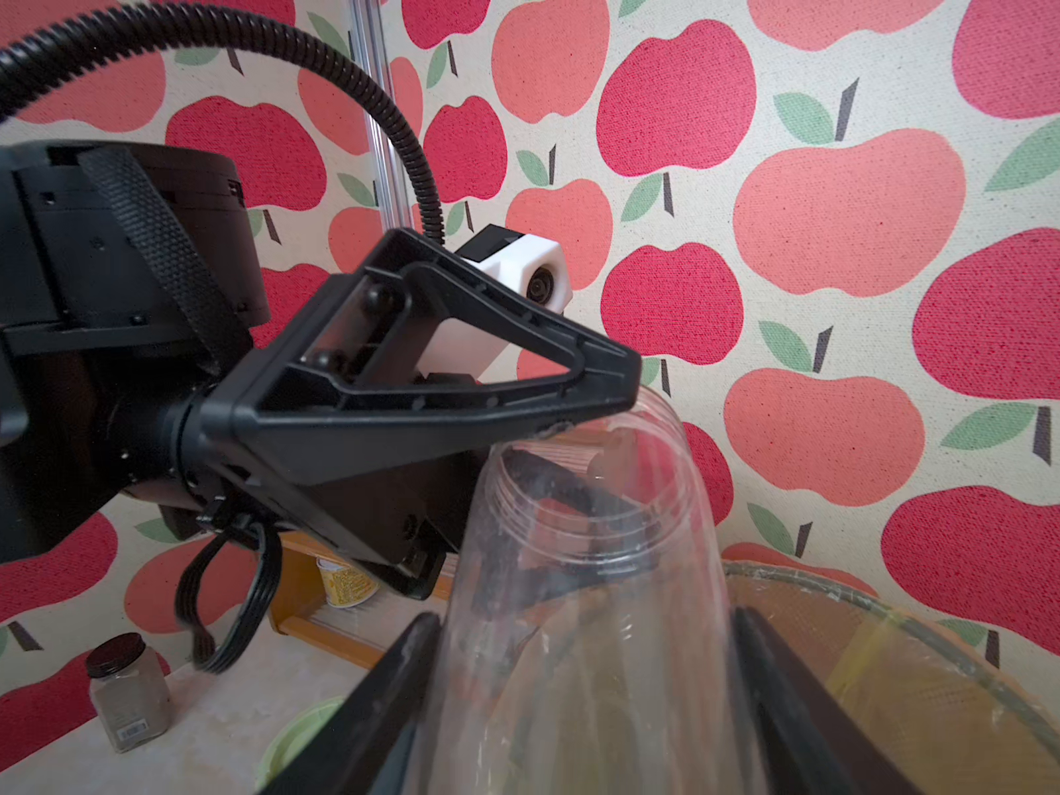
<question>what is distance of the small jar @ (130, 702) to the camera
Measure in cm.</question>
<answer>Roughly 47.3 centimetres.</answer>
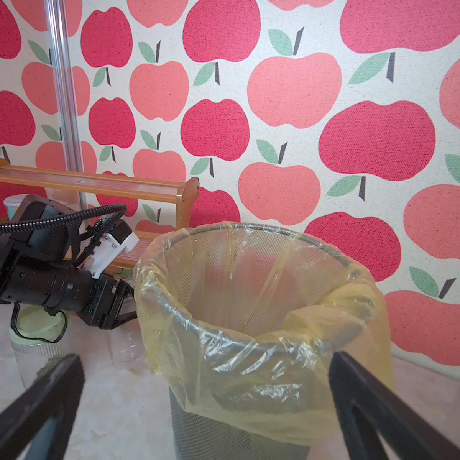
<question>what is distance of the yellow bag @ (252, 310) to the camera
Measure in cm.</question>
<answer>Roughly 41.8 centimetres.</answer>
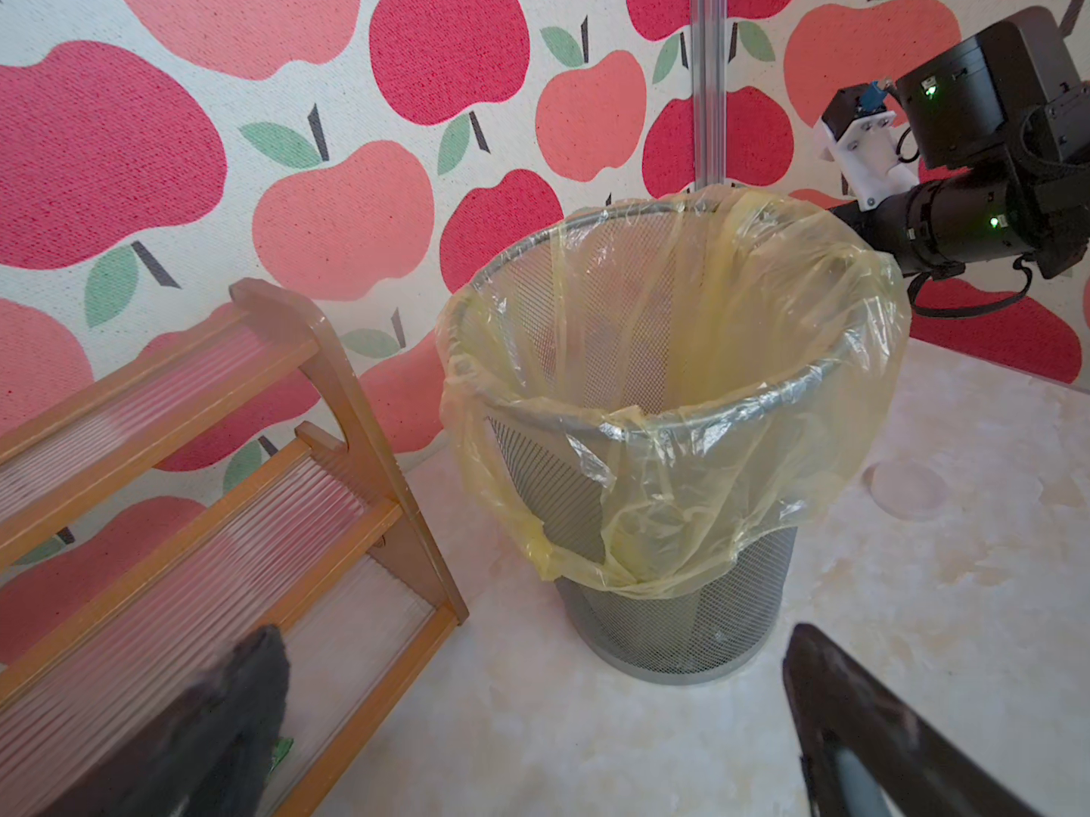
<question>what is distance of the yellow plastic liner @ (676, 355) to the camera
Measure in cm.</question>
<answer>Roughly 42.9 centimetres.</answer>
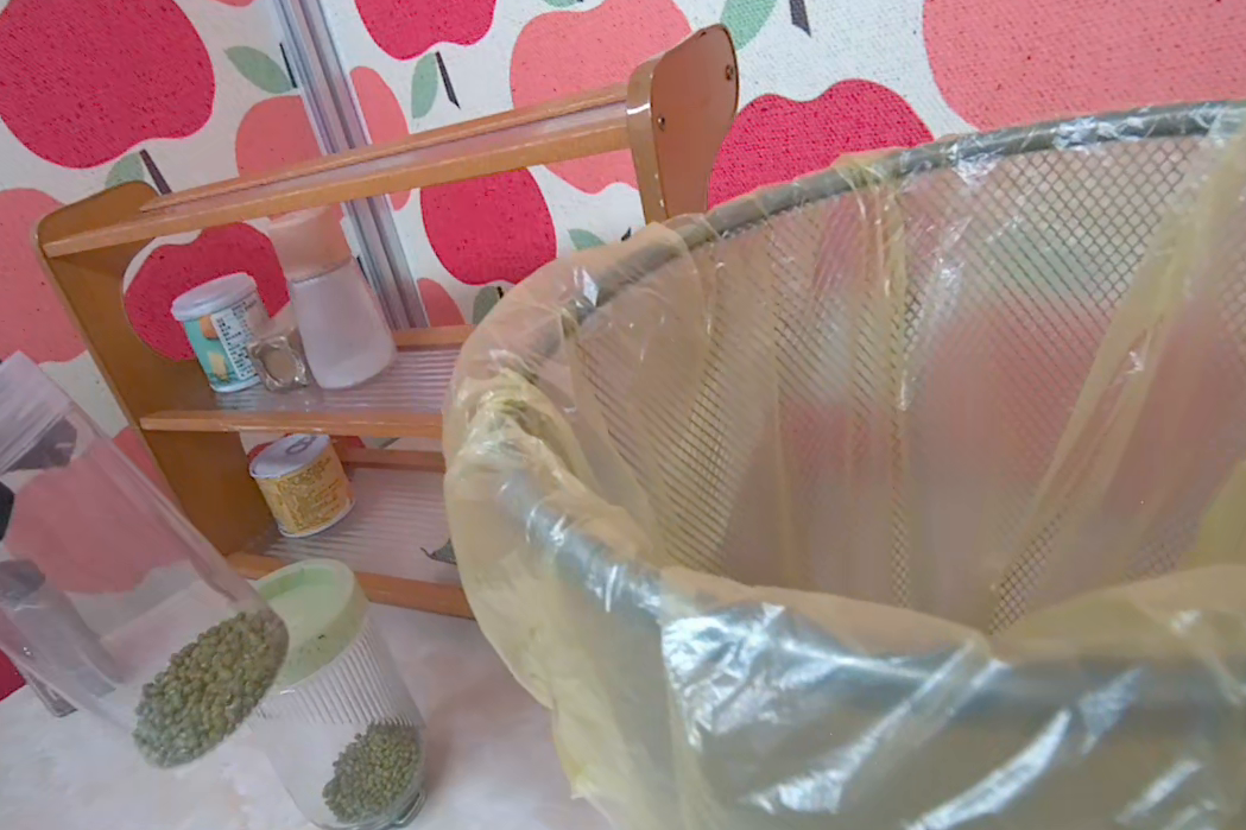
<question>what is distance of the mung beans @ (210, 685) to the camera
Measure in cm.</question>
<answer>Roughly 25.4 centimetres.</answer>
